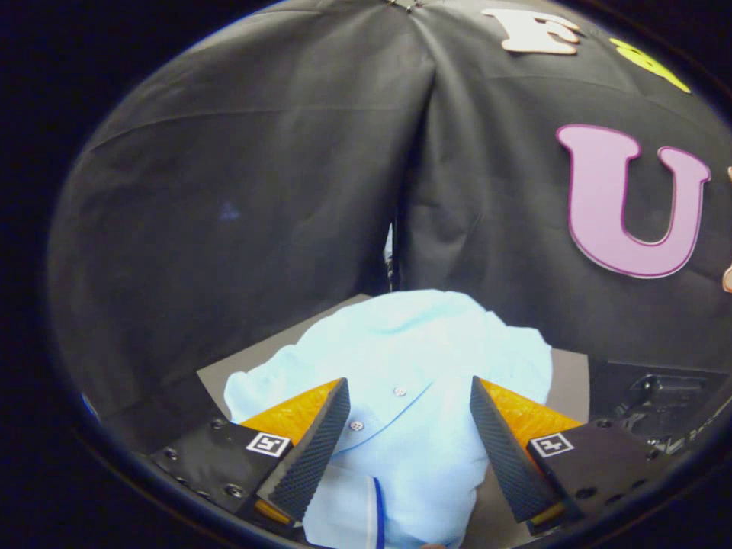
(1) Is the black cloth wall @ [245, 191] at less than 50 centimeters from the camera? Reply YES or NO.
Solution: YES
(2) Is the spot at pixel [313, 399] at less than 20 centimeters from the camera? Reply YES or NO.
Solution: YES
(3) Is the spot at pixel [409, 116] at less than 20 centimeters from the camera? Reply YES or NO.
Solution: NO
(4) Is the spot at pixel [555, 165] at less than 70 centimeters from the camera? Reply YES or NO.
Solution: YES
(5) Is the spot at pixel [573, 209] at less than 19 centimeters from the camera? Reply YES or NO.
Solution: NO
